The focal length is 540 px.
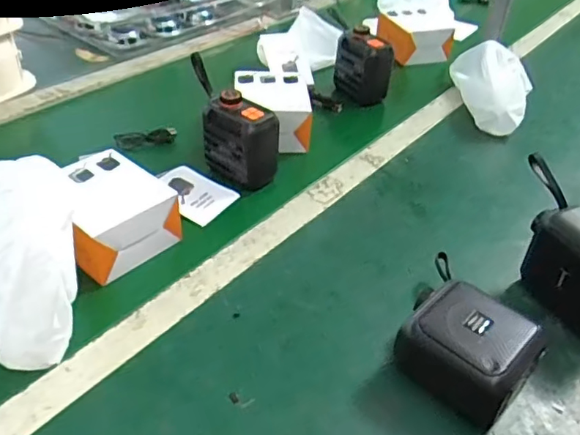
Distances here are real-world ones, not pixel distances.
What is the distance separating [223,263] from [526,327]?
10.94 inches

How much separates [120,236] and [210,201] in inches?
5.26

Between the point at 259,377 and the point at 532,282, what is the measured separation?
0.27m

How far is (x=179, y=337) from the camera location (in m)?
0.46

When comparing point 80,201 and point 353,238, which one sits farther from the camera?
point 353,238

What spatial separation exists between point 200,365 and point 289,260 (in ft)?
0.49

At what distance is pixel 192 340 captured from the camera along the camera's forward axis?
46.3cm

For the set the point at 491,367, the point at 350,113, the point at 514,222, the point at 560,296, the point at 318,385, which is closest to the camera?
the point at 491,367

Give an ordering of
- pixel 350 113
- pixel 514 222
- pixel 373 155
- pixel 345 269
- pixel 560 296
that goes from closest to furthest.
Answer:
pixel 560 296 → pixel 345 269 → pixel 514 222 → pixel 373 155 → pixel 350 113

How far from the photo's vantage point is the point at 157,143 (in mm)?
719

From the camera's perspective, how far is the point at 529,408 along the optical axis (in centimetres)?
42.6

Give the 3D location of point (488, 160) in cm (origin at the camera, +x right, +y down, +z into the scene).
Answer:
(26.4, -7.6, 72.5)

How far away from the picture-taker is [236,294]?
508mm

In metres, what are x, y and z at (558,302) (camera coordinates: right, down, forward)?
(0.243, 0.077, 0.492)

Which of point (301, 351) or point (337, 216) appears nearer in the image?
point (301, 351)

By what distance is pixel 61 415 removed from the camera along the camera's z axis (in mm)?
402

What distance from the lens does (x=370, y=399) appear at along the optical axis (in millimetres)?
429

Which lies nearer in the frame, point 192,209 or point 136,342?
point 136,342

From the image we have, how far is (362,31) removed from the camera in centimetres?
82.5

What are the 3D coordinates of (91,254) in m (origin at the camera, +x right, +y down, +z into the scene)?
(-0.182, 0.034, 0.499)

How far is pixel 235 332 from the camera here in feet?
1.56

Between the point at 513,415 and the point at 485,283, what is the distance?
0.15 metres

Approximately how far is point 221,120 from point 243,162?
5.4cm
